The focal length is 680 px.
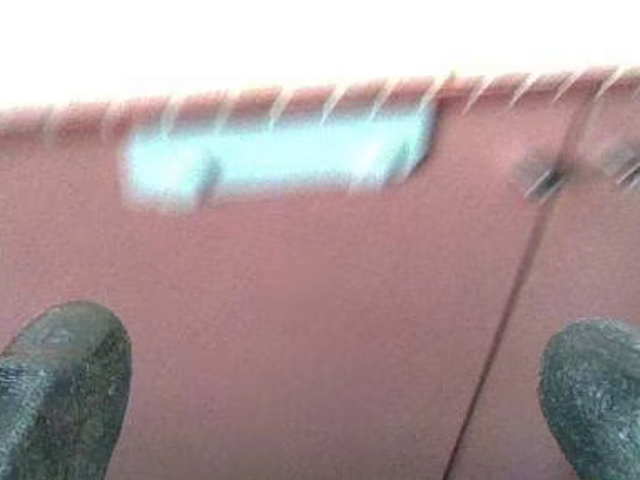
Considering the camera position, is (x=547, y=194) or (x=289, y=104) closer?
(x=289, y=104)

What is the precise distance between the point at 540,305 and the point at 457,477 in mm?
228

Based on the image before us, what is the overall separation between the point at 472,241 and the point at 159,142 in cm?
19.8

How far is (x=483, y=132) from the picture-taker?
0.348 meters

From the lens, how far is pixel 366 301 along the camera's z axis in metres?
0.408

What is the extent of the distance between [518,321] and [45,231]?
12.41 inches

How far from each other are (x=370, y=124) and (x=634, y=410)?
0.243 meters

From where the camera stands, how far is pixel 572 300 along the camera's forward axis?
0.468 m

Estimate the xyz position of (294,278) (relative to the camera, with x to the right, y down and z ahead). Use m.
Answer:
(-0.015, 0.022, 0.376)

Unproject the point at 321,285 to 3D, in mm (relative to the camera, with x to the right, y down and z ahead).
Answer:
(0, 26, 386)

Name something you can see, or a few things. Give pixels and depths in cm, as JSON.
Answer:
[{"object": "cabinet doors", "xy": [298, 375], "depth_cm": 43.5}]

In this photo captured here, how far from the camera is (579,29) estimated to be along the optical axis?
27.0cm

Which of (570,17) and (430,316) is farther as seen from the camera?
(430,316)

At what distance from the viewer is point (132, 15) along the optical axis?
215mm

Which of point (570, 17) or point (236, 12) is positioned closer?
point (236, 12)

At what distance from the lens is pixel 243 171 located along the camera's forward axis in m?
0.312

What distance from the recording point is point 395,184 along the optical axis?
1.157 feet

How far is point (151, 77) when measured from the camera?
22.9 cm
